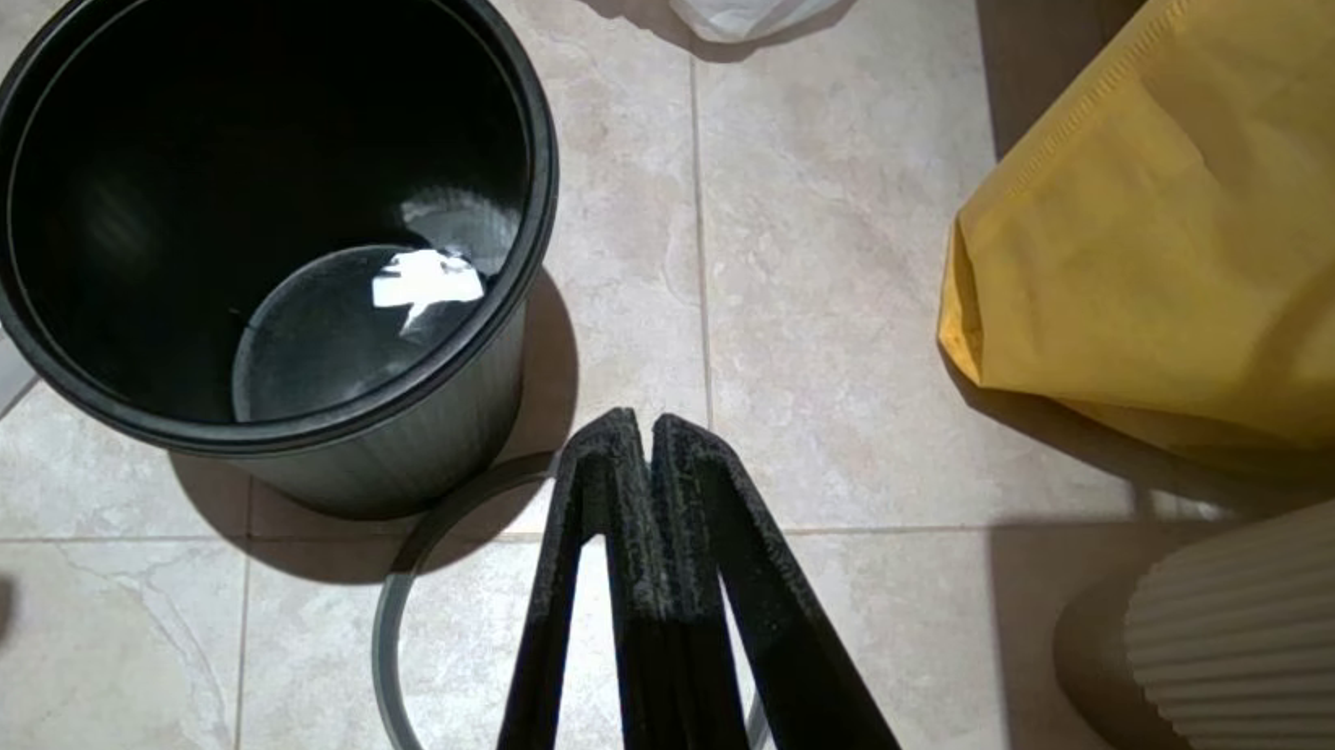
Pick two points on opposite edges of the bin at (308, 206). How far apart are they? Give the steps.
True size ≈ 26.2 cm
Edge pixels: (0, 85), (529, 294)
Size in the image = √((529 - 0)² + (294 - 85)²) = 569 px
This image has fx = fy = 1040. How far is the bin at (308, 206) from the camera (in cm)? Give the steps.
Distance from the camera = focal length × true size / size in the image = 1040 × 26.2 / 569 = 47.9 cm
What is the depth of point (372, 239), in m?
0.71
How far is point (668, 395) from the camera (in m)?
0.70
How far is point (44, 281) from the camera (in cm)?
48.3
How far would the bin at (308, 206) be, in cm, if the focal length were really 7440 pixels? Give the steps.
Distance from the camera = focal length × true size / size in the image = 7440 × 26.2 / 569 = 342.6 cm
